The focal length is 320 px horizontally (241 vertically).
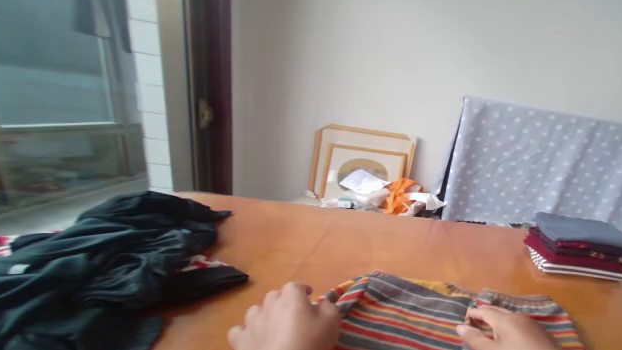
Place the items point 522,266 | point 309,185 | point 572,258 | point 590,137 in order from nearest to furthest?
1. point 572,258
2. point 522,266
3. point 590,137
4. point 309,185

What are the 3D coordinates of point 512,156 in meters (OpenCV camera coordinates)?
(0.865, -0.127, 1.241)

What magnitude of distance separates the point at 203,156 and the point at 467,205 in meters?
1.145

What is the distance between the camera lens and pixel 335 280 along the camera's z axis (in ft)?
1.815

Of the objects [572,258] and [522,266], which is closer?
[572,258]

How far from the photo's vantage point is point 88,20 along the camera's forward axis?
93.91 inches

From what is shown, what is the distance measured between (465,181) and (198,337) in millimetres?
1200

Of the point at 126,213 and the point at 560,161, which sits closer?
the point at 126,213

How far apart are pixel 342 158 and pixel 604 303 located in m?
1.385

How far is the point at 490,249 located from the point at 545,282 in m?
0.157

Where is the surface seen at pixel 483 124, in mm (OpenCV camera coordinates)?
(703, -303, 1231)

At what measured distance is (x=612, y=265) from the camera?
0.480 m

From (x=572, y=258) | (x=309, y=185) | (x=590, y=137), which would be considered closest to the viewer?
(x=572, y=258)

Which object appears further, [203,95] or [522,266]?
[203,95]

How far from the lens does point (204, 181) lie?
163.1cm

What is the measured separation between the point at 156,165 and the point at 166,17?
751 millimetres

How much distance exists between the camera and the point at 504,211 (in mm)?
1320

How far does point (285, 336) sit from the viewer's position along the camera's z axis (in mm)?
310

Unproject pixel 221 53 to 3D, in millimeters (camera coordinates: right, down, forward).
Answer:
(-285, -584, 1439)

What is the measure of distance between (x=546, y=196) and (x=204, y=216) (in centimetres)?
135.8

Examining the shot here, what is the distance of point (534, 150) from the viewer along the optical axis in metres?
1.220

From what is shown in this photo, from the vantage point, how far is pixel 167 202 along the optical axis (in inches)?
29.24

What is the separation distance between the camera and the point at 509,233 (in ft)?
2.461
